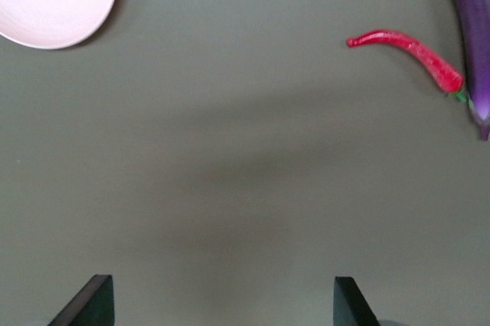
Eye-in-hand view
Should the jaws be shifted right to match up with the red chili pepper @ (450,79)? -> yep
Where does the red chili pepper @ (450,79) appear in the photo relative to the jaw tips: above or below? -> above
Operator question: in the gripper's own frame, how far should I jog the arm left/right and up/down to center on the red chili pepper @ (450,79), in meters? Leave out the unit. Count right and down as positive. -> [0.27, -0.12]
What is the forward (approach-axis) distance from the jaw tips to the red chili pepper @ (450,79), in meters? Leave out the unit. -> 0.32
